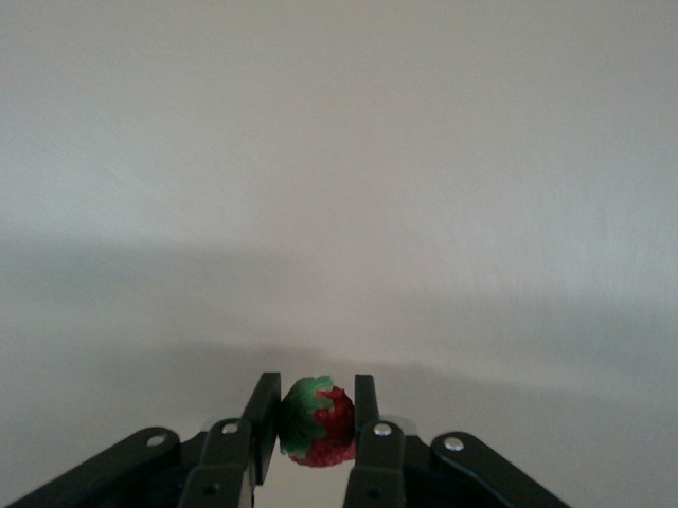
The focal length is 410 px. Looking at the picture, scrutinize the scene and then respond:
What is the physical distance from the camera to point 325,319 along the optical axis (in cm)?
21.5

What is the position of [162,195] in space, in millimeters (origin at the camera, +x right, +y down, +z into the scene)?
(-95, -33, 216)

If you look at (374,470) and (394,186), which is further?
(394,186)

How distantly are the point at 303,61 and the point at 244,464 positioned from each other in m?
0.193

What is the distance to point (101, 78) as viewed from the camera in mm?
216

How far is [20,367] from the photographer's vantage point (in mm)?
217

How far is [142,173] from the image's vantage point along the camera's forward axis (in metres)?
0.216

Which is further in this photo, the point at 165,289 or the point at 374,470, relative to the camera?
the point at 165,289

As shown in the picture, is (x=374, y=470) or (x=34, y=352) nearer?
(x=374, y=470)

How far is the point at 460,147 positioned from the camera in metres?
0.214

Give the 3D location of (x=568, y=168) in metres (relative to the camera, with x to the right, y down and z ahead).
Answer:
(0.118, -0.047, 0.214)

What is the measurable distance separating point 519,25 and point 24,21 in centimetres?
26.1

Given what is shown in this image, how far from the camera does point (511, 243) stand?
0.214 metres

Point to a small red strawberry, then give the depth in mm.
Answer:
(319,423), 141 mm

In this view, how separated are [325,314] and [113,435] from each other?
13.0 cm

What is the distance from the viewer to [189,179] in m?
0.216

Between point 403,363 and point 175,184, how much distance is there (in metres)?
0.152

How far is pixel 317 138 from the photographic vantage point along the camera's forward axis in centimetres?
21.5
